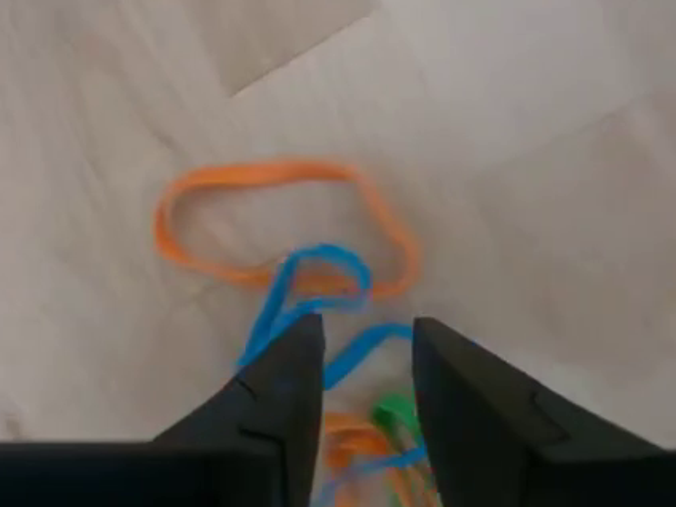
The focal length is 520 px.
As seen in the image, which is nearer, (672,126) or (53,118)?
(672,126)

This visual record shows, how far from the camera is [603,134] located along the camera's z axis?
0.130 meters

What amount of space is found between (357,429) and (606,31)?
0.400 feet

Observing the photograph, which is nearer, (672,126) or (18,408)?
(672,126)

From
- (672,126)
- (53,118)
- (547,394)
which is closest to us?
(547,394)

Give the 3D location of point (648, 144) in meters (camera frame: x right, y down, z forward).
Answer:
(0.077, -0.027, 0.129)

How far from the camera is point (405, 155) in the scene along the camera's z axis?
0.451ft

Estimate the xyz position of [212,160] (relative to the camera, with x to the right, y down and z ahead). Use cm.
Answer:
(-3.6, -2.6, 14.5)

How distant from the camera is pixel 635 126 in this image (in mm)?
129

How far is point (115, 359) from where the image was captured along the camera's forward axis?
0.156m

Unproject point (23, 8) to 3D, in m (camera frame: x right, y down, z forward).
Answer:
(-0.093, -0.072, 0.148)

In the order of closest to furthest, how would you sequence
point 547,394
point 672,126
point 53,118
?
point 547,394, point 672,126, point 53,118

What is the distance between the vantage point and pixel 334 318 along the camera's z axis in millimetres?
145

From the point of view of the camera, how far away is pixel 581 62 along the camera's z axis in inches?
5.09

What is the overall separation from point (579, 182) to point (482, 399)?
8.2 centimetres

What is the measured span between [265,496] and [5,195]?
152 mm

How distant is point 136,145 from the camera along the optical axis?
0.485 feet

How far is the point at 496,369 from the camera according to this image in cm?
7.9

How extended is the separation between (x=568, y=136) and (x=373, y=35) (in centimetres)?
5.6

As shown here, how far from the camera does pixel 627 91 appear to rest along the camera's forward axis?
5.06 inches

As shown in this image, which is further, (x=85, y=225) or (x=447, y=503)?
(x=85, y=225)

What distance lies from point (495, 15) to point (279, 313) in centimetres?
9.7

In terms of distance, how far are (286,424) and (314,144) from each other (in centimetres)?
9.4
